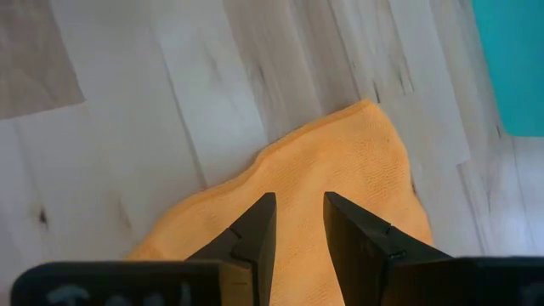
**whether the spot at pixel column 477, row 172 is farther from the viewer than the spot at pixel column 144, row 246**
Yes.

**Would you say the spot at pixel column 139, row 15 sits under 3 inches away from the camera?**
No.

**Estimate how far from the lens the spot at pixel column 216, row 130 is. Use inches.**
6 inches.

